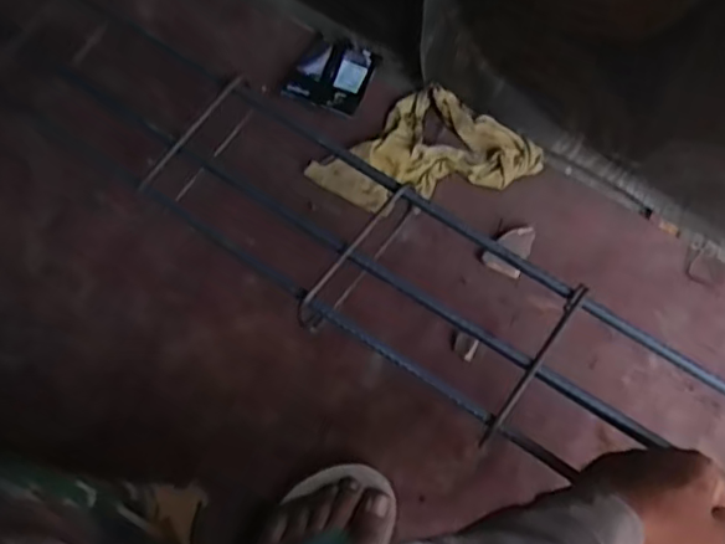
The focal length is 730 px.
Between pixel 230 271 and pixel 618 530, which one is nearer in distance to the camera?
pixel 618 530

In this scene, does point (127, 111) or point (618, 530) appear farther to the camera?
point (127, 111)

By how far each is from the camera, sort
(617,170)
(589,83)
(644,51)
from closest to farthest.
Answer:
(644,51) < (589,83) < (617,170)

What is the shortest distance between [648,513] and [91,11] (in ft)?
2.397

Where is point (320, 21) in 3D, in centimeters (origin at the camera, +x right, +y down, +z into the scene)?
(-5.2, -31.8, 93.6)

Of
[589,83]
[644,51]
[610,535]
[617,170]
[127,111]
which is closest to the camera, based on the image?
[610,535]

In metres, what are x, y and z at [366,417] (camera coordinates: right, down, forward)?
(0.005, 0.150, 0.753)

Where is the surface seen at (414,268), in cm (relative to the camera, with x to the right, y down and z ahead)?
(5.7, -0.3, 80.2)

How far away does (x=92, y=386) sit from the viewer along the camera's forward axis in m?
0.808

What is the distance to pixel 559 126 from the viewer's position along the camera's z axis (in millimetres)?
810

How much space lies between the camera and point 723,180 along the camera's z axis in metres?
0.706

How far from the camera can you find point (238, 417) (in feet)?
2.438

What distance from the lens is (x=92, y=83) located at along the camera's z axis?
2.769 ft

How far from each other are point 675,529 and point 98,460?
595 mm

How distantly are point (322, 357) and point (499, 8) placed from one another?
1.308ft

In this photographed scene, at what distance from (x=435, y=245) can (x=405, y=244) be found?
3.3 centimetres

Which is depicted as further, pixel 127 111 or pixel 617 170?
pixel 127 111

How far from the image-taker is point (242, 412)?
74.5 centimetres

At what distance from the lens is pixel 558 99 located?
0.782 meters

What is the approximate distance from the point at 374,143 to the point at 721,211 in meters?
0.389

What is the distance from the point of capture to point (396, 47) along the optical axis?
877 millimetres

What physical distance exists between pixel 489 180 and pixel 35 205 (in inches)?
20.51

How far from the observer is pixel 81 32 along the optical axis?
0.801 meters
